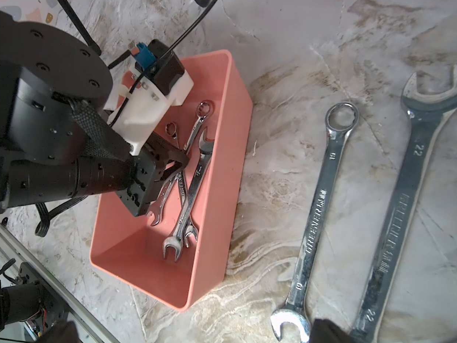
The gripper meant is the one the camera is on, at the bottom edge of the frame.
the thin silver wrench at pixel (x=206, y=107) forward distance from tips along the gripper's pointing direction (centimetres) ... 27.6
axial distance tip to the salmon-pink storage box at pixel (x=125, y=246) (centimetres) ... 22.0
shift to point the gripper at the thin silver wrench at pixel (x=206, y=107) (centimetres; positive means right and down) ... [1.2, -3.4]
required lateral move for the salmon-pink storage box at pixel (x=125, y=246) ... left
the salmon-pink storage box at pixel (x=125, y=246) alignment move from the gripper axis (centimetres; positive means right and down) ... [-10.2, 13.6]
